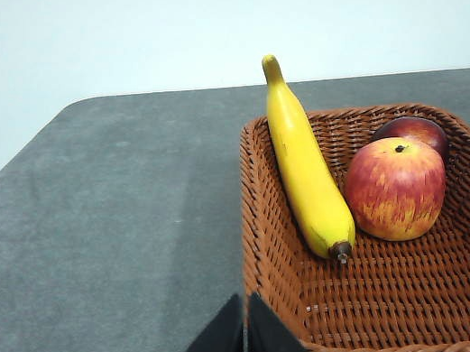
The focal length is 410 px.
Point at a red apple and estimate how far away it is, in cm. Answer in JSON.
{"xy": [394, 189], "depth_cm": 27.7}
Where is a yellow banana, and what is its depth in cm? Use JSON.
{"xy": [307, 171], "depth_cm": 31.6}
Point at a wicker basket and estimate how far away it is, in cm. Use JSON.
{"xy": [383, 351], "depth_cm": 17.5}
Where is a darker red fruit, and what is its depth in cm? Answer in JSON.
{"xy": [415, 130], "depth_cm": 33.3}
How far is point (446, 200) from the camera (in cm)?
33.9
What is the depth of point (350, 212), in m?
0.29
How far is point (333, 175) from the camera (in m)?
0.40
